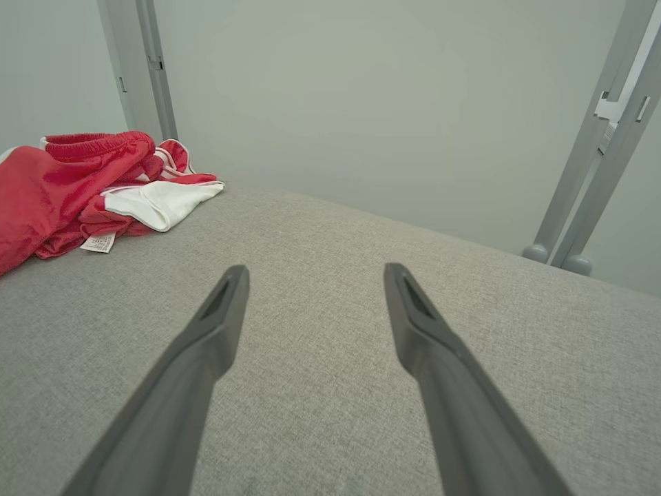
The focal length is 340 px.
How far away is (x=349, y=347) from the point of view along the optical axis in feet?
0.756

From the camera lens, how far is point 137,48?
2.718 feet

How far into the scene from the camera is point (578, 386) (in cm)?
21.7

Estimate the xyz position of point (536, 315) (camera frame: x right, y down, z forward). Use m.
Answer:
(0.160, 0.052, 0.274)

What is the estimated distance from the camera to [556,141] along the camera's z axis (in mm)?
553

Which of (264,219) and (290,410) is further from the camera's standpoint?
(264,219)

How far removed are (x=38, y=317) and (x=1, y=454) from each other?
10.9 cm

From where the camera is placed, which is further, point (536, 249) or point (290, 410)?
point (536, 249)

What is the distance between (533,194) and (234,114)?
67.8 cm

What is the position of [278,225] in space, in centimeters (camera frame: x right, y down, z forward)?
(-5.8, -2.5, 37.6)

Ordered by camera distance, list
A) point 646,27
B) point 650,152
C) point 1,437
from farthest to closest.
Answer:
point 650,152
point 646,27
point 1,437

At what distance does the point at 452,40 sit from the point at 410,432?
59.2cm

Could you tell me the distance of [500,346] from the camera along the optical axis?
0.787 ft

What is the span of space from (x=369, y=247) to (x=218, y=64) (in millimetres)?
701

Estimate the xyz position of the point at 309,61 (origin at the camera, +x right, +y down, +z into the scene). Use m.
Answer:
(-0.043, -0.380, 0.685)

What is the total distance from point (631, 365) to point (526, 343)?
0.223ft

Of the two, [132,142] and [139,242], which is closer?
[139,242]

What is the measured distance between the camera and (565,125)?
0.539 m

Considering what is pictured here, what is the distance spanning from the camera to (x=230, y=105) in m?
0.829

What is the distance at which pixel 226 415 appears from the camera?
0.611ft

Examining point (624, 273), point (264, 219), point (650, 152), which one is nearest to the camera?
point (264, 219)

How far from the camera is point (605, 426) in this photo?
19.6 centimetres

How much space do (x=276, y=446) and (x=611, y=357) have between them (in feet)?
0.762
